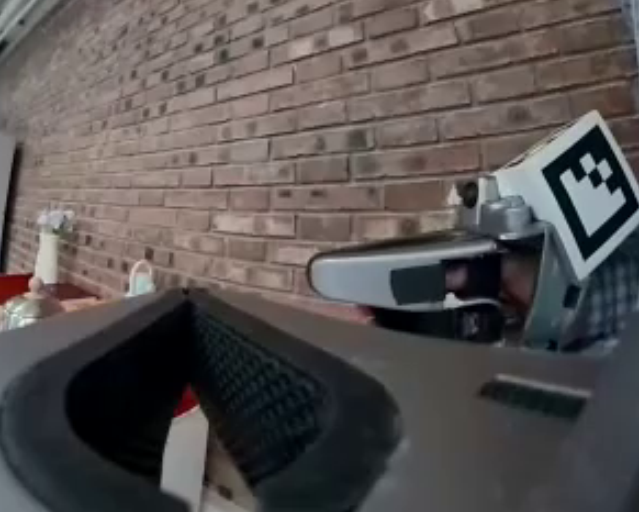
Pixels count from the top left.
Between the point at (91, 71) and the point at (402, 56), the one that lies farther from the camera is the point at (91, 71).
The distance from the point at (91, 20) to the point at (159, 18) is 0.64 m.
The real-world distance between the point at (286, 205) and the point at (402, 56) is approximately 0.39 m.
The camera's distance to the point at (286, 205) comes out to 0.75 m.
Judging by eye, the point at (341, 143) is 0.69 m from the camera.
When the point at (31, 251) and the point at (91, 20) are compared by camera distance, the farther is the point at (31, 251).
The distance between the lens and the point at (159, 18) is 0.86 m.
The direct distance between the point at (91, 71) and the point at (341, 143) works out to 1.22 m.
